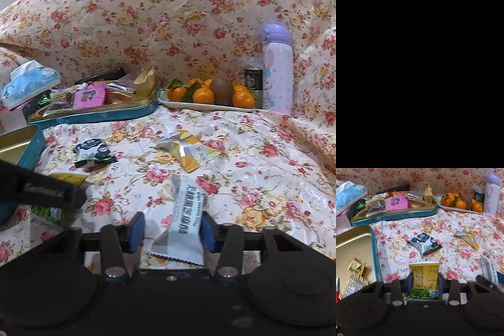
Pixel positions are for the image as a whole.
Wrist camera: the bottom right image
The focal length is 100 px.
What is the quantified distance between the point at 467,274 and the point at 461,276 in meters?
0.014

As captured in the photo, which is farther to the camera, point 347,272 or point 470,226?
point 470,226

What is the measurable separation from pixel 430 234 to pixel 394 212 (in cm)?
12.2

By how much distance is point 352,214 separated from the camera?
0.847 feet

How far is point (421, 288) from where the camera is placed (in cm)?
13.5

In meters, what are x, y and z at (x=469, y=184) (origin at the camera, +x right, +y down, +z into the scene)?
(0.211, -0.298, 0.303)

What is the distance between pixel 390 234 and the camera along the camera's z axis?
23.7 cm

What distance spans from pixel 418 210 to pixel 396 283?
232mm

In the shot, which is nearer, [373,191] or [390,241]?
[390,241]

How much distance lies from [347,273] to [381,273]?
8.9cm

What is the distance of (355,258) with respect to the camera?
0.174 metres

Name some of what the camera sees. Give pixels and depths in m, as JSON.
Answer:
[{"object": "yellow-green packet", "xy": [425, 279], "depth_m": 0.138}, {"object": "blue-white packet", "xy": [425, 243], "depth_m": 0.187}, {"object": "flowered cloth", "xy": [464, 250], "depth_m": 0.202}, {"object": "yellow-silver packet", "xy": [469, 236], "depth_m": 0.210}]

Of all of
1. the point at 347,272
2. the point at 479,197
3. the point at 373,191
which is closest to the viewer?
the point at 347,272

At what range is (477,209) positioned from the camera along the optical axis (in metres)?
0.294

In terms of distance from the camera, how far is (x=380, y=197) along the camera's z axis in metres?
0.293

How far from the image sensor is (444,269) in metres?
0.176

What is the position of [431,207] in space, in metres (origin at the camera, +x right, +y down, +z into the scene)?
(0.033, -0.135, 0.269)

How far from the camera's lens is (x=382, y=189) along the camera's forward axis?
346 millimetres
